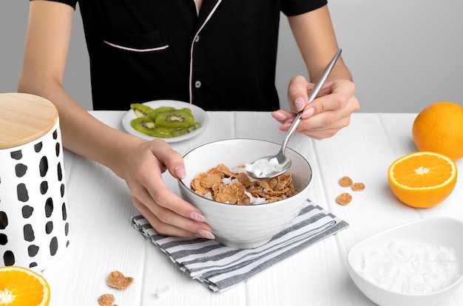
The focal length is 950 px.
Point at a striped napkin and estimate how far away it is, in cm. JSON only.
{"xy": [242, 261], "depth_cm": 107.7}
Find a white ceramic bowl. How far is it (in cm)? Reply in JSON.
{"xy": [245, 216], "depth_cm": 104.0}
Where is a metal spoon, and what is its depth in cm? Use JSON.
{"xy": [280, 155], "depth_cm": 115.0}
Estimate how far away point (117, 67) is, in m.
1.618
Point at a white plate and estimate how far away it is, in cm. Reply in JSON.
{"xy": [171, 103], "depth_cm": 143.8}
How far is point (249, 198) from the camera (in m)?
1.100
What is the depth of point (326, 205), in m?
1.191
